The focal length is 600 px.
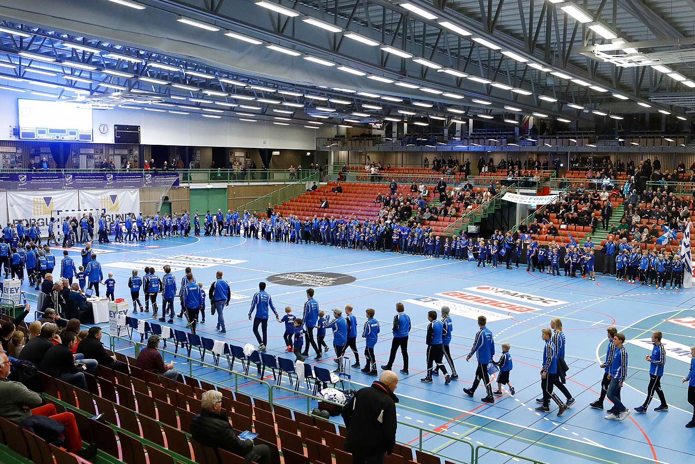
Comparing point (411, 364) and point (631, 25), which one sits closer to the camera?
point (411, 364)

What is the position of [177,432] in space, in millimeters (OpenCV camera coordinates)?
(-1935, 2279, 7009)

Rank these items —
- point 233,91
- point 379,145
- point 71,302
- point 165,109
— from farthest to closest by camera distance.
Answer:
1. point 379,145
2. point 165,109
3. point 233,91
4. point 71,302

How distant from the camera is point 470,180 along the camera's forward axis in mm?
46296

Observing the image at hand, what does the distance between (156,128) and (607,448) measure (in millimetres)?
45690

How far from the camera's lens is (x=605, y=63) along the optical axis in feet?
94.8

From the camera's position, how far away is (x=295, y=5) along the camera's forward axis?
16213mm

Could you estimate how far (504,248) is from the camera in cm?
3154

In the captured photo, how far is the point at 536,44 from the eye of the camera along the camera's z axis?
2019 cm

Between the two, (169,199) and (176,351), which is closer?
(176,351)

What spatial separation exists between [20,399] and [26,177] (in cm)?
3660

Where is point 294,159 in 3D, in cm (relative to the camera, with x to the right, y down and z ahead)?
(-547, -758, 6363)

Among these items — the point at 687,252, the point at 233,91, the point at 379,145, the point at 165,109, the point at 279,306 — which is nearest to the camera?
the point at 279,306

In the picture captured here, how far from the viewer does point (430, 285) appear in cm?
2546

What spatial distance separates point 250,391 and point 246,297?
986 centimetres

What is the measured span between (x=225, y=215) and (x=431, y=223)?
1979cm

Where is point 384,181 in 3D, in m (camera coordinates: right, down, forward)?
(3.17, -4.31, 51.83)

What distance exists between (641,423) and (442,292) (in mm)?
12734

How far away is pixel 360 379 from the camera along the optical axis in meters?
13.8

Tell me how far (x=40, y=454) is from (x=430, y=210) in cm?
3648

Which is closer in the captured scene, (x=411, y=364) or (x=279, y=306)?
(x=411, y=364)

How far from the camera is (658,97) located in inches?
1186

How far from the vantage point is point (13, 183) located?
3830 centimetres
